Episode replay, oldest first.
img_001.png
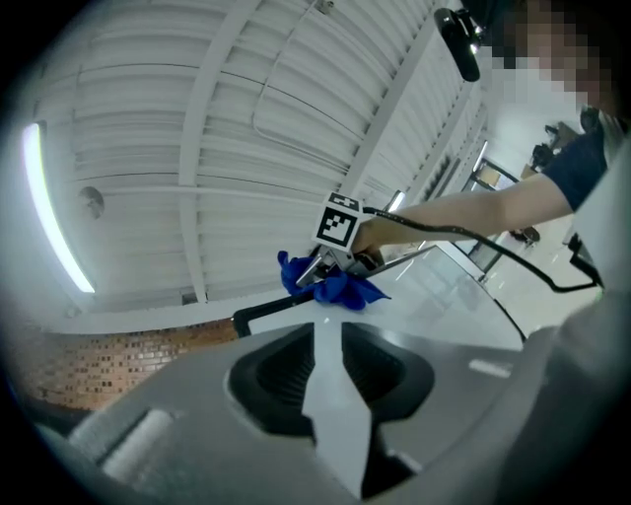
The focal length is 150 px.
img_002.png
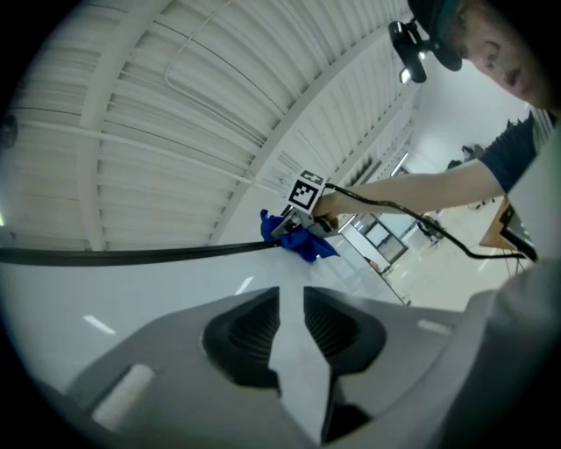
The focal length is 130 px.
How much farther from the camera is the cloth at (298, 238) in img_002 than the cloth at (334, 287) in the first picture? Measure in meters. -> 0.05 m
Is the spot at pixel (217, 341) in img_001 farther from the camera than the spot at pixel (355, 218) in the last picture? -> No
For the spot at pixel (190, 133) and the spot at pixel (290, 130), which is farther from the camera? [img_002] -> The spot at pixel (290, 130)
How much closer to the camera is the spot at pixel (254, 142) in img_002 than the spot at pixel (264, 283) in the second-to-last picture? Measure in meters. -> 0.85 m
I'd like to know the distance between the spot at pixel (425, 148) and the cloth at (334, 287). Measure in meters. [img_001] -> 2.98 m
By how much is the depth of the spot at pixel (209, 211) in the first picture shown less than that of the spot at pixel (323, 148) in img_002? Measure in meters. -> 0.73 m
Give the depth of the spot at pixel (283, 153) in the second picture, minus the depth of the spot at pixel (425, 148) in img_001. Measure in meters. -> -0.36 m
